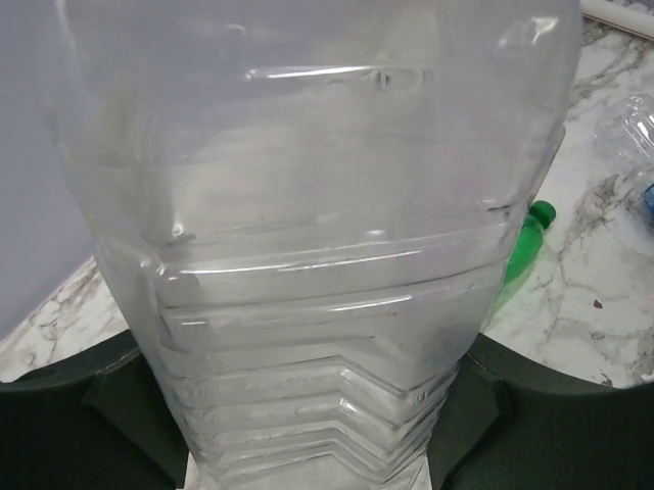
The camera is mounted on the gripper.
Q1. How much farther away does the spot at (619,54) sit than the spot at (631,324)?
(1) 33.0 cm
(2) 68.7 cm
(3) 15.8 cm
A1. (3)

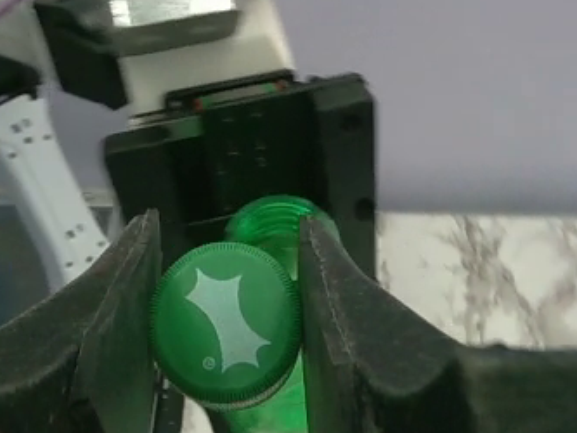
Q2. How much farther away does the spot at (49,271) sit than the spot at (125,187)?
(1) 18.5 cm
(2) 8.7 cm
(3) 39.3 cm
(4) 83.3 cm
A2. (3)

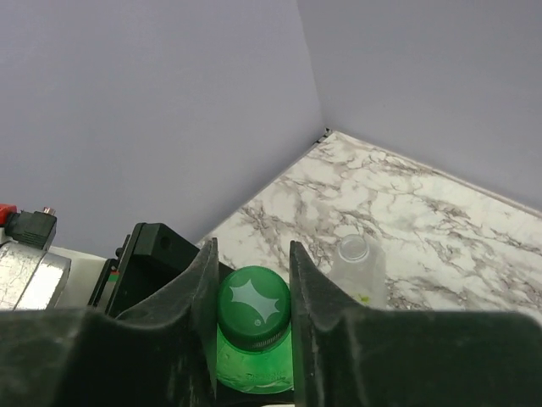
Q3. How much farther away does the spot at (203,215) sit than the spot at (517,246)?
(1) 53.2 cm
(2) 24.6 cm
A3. (2)

